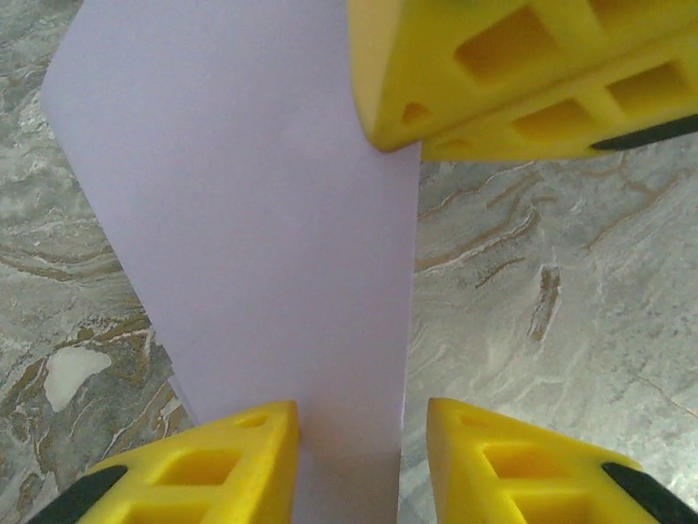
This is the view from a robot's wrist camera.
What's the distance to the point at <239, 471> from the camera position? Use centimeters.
6.2 cm
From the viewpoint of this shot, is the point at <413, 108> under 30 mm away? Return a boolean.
false
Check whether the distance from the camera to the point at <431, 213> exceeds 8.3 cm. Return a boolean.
true
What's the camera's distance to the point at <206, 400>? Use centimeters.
12.5 cm
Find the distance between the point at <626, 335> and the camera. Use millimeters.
122 mm
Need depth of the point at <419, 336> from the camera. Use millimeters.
128 mm
